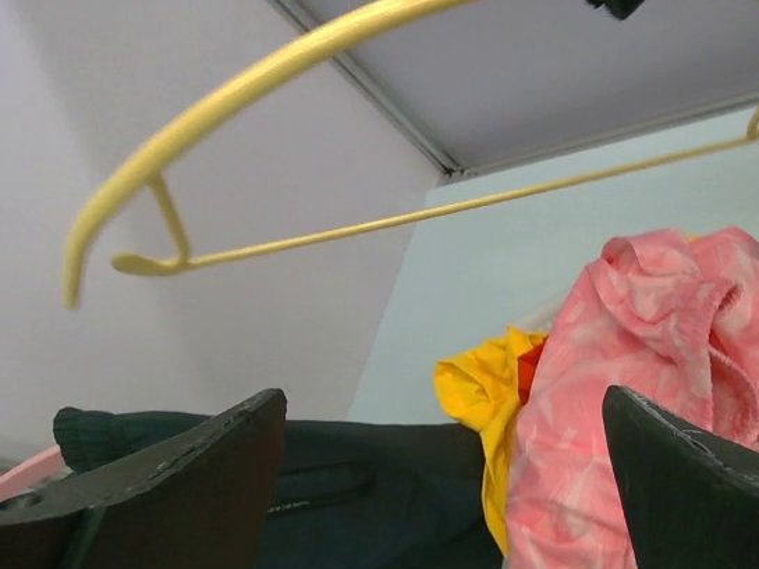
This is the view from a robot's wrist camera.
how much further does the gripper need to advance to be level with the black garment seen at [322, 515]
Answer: Approximately 7.4 cm
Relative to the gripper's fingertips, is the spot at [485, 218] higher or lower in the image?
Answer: Higher
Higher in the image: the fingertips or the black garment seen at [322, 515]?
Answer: The fingertips
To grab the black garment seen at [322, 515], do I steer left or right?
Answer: Left
